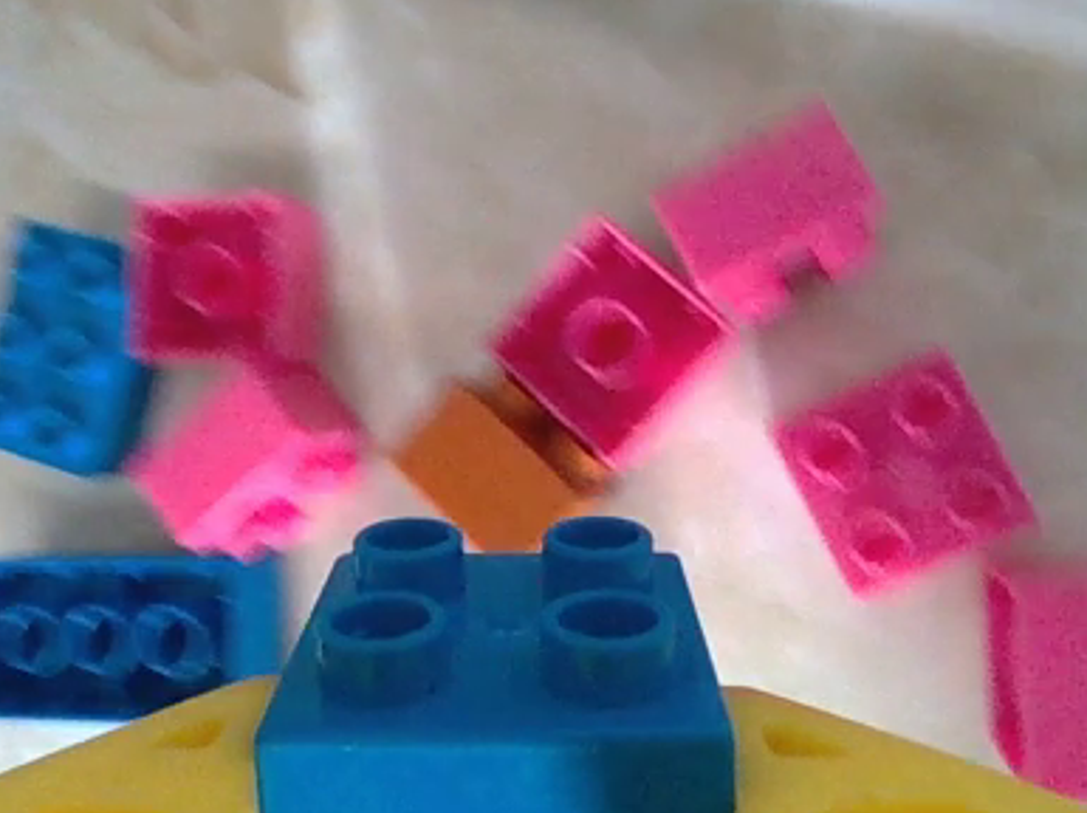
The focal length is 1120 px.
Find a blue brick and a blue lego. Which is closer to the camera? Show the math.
Blue brick: pixel (498, 735), depth ≈ 6.8 cm
Blue lego: pixel (63, 396), depth ≈ 22.5 cm
Compare the depths: 6.8 < 22.5
Closer to the camera: blue brick
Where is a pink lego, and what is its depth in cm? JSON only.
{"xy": [1085, 639], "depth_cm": 16.0}
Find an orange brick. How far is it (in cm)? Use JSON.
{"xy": [498, 467], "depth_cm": 18.6}
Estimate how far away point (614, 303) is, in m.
0.193
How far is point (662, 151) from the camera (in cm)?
21.4
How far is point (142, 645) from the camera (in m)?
0.212
